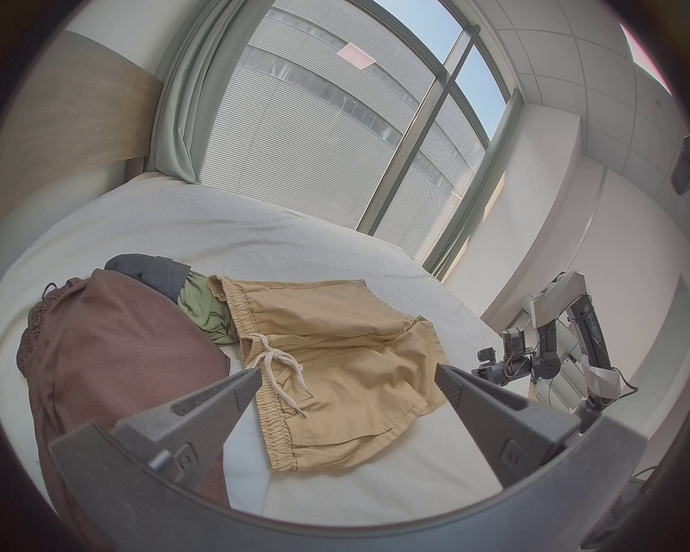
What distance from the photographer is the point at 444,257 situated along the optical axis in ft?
6.533

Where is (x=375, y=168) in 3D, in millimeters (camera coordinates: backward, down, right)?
(-1378, -878, 254)

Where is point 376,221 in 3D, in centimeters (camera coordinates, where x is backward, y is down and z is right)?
(-152.5, -46.1, 26.6)

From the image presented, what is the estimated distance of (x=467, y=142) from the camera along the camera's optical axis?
1.467m

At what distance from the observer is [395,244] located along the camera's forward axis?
71.02 inches

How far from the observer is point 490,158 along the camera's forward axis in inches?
58.87

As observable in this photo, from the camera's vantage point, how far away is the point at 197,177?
777mm

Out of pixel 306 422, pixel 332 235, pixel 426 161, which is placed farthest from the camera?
pixel 426 161

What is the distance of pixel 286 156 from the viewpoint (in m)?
1.038

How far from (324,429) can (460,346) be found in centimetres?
57.4

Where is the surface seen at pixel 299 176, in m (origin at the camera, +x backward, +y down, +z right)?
(-1.155, -0.676, -0.307)

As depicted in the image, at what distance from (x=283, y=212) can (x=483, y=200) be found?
81.99 inches

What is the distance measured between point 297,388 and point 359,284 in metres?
0.421

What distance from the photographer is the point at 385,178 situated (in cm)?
143.9

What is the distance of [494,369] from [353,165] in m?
1.447

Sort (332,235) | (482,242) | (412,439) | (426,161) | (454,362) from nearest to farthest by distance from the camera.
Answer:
1. (412,439)
2. (454,362)
3. (332,235)
4. (426,161)
5. (482,242)

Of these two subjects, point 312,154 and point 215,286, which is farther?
point 312,154

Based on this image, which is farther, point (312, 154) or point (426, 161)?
point (426, 161)

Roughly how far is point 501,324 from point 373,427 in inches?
104.73

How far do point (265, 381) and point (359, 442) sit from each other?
0.482 feet

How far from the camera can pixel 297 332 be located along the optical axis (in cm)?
26.9

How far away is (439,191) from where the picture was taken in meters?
1.678

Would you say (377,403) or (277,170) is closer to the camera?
(377,403)
